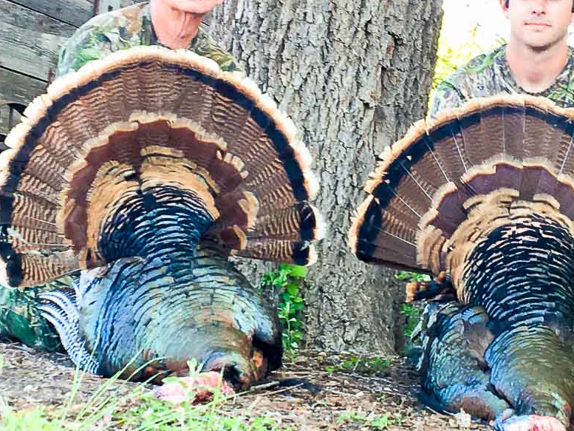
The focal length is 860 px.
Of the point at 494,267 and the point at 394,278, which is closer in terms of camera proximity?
the point at 494,267

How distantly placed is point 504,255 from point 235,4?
5.63 feet

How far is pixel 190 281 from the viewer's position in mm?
2619

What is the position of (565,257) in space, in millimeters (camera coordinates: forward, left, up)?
(2686, -881, -134)

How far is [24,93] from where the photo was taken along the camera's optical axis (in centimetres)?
547

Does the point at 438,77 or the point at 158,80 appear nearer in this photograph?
the point at 158,80

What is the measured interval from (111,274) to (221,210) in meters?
0.44

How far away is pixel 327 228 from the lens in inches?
142

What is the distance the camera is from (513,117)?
2.69m

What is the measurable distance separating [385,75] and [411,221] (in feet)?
3.06

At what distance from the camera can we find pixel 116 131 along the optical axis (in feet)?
8.84

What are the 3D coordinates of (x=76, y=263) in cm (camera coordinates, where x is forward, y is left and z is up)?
(280, 68, -15)

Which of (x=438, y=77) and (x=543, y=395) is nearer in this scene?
(x=543, y=395)

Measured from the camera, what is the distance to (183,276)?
2625 mm

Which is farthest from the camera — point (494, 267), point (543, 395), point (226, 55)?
point (226, 55)

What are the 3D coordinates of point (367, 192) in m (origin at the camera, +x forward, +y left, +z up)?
(2.94, -0.28, 0.08)

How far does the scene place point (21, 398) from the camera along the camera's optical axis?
2357mm

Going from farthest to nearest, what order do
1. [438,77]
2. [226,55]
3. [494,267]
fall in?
[438,77], [226,55], [494,267]

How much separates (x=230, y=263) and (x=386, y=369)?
0.86m

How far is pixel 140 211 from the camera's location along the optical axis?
2762 millimetres

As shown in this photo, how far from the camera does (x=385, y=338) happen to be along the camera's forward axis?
370 centimetres

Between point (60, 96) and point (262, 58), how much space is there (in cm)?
127

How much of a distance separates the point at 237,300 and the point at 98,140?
658mm
